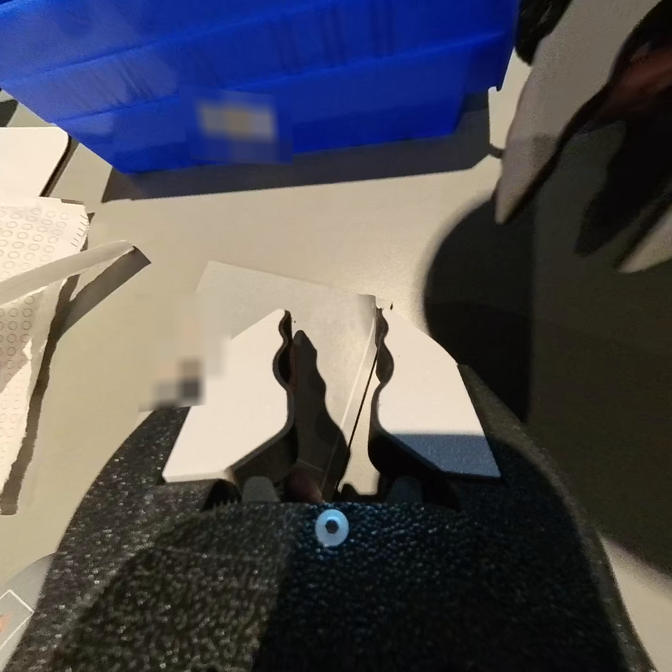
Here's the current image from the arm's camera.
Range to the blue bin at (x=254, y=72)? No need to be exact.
0.15 metres
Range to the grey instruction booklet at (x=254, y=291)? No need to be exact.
0.18 metres
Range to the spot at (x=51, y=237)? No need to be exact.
0.22 metres
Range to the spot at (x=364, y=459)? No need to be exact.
0.14 metres
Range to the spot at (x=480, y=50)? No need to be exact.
0.13 metres
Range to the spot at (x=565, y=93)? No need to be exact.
0.09 metres
